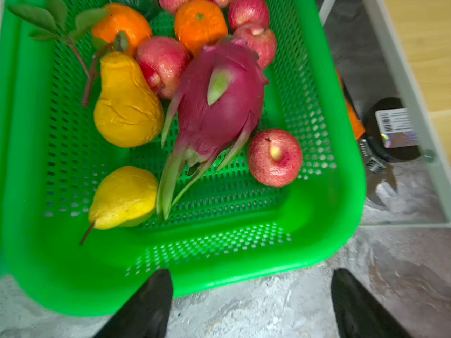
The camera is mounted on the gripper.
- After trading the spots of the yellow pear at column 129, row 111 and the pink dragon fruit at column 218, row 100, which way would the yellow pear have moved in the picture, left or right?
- right
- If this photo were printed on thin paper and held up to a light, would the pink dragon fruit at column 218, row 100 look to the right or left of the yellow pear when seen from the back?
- left
